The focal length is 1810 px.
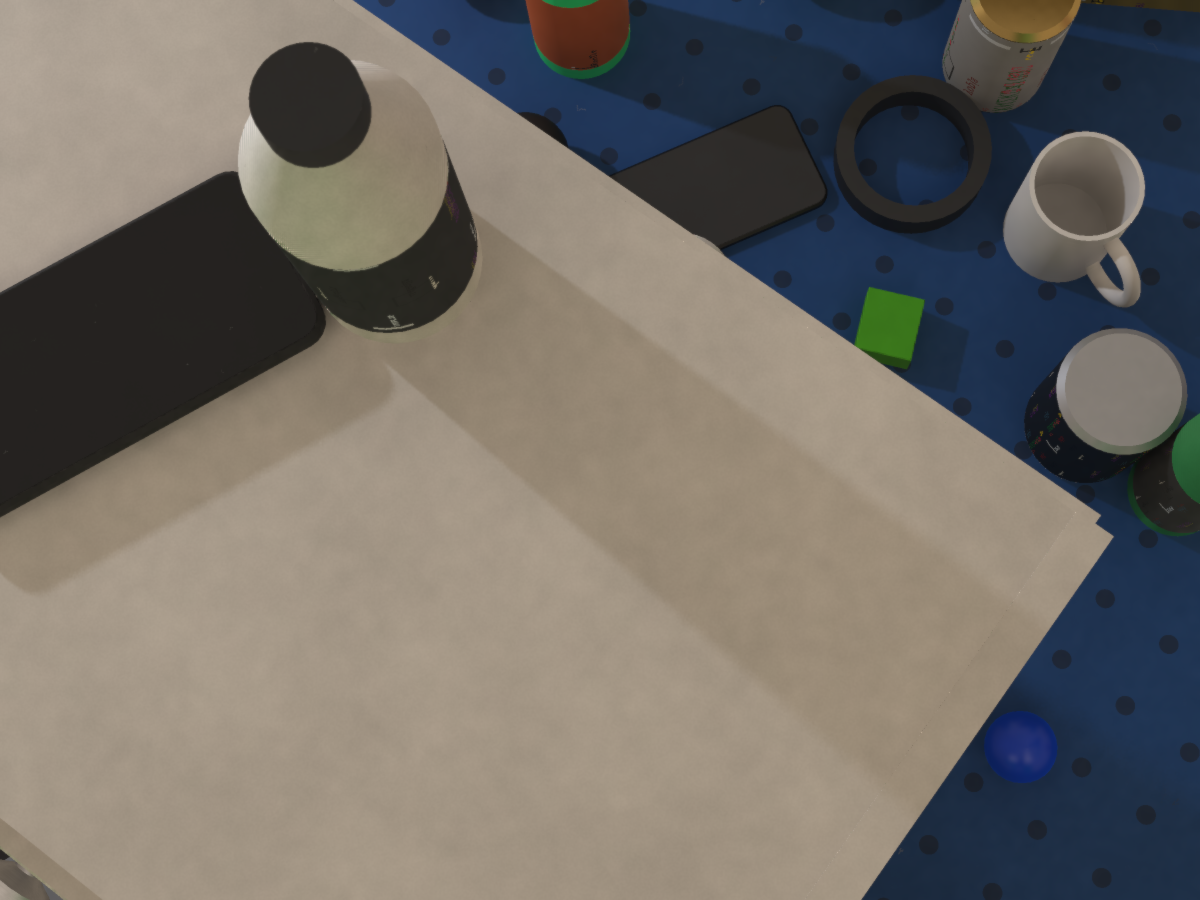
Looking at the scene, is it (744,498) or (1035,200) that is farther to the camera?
(1035,200)

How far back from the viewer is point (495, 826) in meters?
0.584

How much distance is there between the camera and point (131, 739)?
23.40 inches

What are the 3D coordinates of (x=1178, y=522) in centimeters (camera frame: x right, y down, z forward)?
(34.5, 4.3, 108.2)

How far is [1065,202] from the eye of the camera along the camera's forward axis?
1164 millimetres

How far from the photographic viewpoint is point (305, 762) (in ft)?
1.937

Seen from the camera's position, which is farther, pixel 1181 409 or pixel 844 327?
pixel 844 327

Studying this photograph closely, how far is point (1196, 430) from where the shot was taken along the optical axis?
3.296ft

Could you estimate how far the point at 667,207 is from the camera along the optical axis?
1.172m

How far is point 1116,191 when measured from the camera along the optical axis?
1.122 meters

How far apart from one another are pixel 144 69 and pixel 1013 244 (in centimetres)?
66.2

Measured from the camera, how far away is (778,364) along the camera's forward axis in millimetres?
607

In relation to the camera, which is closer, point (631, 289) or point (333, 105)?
point (333, 105)

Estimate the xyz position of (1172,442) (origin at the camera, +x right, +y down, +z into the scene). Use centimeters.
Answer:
(32.7, -0.4, 103.6)

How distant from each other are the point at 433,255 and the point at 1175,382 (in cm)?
61.6

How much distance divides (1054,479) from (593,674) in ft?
2.031

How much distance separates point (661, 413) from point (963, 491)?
10.3 cm
